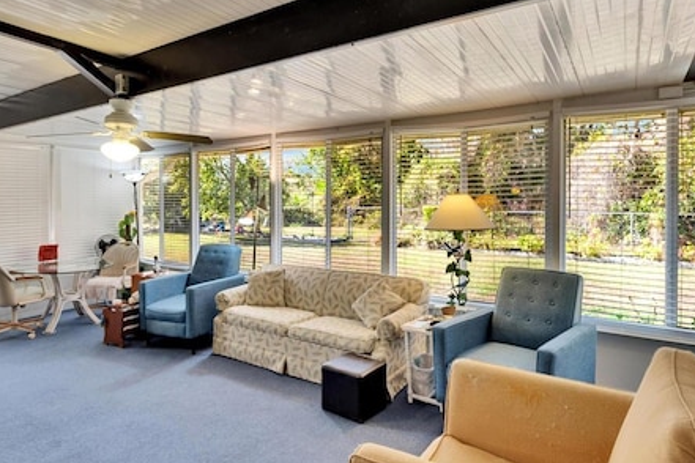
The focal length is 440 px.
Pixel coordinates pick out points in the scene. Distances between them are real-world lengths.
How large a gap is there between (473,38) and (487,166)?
1.94 metres

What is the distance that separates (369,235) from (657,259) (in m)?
2.36

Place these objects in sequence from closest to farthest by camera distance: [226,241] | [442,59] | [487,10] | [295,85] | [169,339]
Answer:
[487,10], [442,59], [295,85], [169,339], [226,241]

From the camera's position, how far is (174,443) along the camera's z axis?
8.58 ft

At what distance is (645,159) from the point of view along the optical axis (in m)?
3.37

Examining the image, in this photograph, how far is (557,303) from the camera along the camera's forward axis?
10.2ft

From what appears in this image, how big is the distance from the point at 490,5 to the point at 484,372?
1419mm

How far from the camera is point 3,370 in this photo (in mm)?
3678

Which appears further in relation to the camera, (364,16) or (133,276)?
(133,276)

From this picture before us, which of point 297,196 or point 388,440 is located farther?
point 297,196

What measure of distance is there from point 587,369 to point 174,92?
326 cm

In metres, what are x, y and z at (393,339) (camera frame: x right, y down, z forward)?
(0.32, 0.80, 3.33)

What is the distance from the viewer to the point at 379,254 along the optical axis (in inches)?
178

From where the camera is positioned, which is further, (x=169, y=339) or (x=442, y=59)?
(x=169, y=339)

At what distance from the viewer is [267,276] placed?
4.39 metres

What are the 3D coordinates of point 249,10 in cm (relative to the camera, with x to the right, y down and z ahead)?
(-44, -100, 188)

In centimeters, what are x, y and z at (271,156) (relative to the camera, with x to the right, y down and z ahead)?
(-93, -91, 515)

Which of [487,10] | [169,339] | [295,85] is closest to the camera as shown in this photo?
[487,10]

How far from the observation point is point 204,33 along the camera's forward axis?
210 cm

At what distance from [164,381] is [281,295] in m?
1.32

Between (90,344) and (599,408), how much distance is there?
4582 mm

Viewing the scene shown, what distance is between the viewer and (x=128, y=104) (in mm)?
2405

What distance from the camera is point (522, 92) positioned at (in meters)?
3.34
